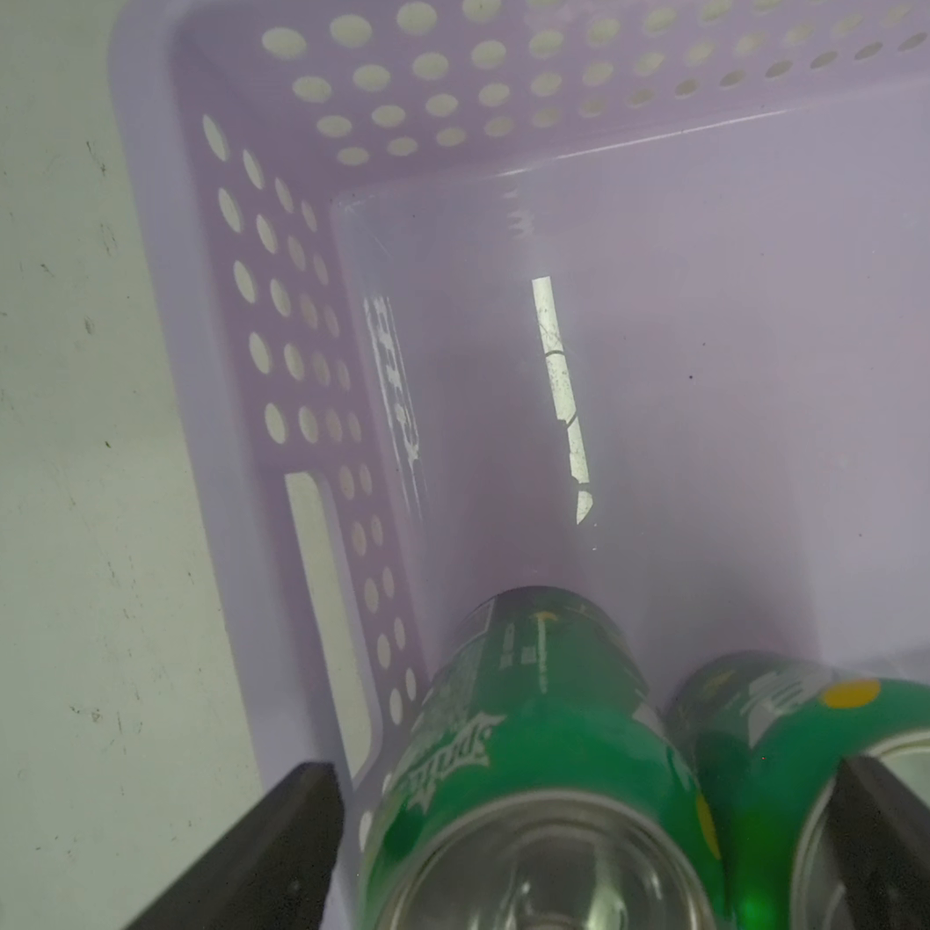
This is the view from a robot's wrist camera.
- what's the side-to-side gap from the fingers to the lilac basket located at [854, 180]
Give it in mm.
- 105 millimeters right, more or less.
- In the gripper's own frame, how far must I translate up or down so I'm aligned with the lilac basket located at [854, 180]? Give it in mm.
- Move 70 millimeters up.
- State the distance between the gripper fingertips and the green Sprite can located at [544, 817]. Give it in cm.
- I estimate 0.7 centimeters.
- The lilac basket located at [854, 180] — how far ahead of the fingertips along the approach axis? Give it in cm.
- Estimated 15.7 centimeters.
